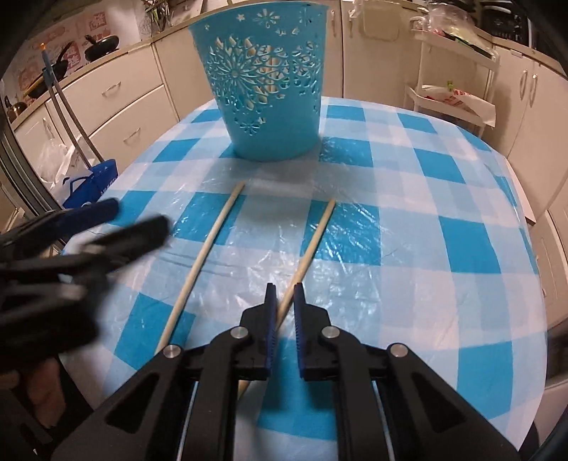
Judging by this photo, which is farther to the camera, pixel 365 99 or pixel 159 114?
pixel 159 114

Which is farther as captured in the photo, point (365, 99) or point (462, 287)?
point (365, 99)

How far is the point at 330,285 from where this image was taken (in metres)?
0.134

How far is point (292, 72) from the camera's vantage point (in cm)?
14.0

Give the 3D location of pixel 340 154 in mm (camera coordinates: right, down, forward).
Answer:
(60, -90, 218)

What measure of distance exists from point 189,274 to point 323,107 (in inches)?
12.22

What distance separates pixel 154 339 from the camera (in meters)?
0.118

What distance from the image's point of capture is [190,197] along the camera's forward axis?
20.0 cm

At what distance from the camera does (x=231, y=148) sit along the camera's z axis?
246 mm

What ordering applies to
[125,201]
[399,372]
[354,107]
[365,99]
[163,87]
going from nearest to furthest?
[399,372] → [125,201] → [354,107] → [365,99] → [163,87]

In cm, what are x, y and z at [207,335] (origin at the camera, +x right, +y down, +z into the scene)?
(-4.9, 6.1, 12.0)

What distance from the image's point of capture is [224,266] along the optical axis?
15.0 centimetres

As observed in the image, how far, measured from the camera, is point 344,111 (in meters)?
0.290

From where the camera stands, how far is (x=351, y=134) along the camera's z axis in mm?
243

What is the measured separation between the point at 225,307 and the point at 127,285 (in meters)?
0.094

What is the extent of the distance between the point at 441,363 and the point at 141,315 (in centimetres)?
20.5

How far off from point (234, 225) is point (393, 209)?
13.2 centimetres
